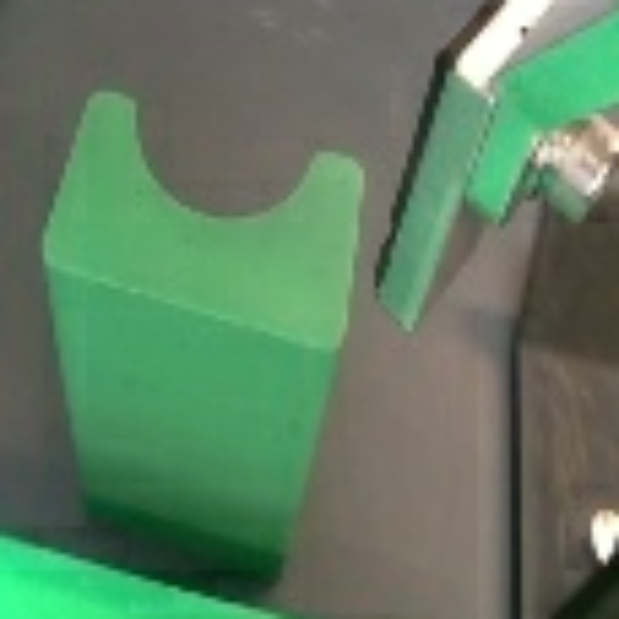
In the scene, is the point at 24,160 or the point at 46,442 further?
the point at 24,160

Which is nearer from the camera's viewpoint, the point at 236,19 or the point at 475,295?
the point at 475,295

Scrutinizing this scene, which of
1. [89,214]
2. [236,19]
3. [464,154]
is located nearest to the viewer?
[464,154]

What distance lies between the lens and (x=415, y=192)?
0.123 metres

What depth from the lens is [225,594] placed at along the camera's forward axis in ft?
0.787

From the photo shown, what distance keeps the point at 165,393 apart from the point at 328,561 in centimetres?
8.4

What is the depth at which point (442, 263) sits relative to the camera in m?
0.129

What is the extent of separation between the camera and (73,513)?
0.791 feet

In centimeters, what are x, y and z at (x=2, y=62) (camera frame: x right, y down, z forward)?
(-11.5, -7.0, 30.4)

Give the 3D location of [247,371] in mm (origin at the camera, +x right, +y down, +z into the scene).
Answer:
(-13, 9, 170)

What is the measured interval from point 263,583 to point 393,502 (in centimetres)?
4.3

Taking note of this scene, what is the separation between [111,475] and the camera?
0.712ft

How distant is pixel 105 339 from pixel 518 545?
0.448ft

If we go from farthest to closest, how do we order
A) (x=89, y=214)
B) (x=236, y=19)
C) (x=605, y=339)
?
1. (x=236, y=19)
2. (x=605, y=339)
3. (x=89, y=214)

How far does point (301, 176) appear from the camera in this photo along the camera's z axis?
30.2cm

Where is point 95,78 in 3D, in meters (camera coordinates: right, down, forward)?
(-0.080, -0.065, 0.307)

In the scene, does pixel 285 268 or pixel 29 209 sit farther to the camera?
pixel 29 209

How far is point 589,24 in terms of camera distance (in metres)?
0.102

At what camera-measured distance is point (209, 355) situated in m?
0.169

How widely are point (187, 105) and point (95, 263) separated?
6.17 inches

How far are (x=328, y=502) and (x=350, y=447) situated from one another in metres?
0.015

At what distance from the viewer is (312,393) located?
0.560ft

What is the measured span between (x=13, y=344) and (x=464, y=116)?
0.187 m
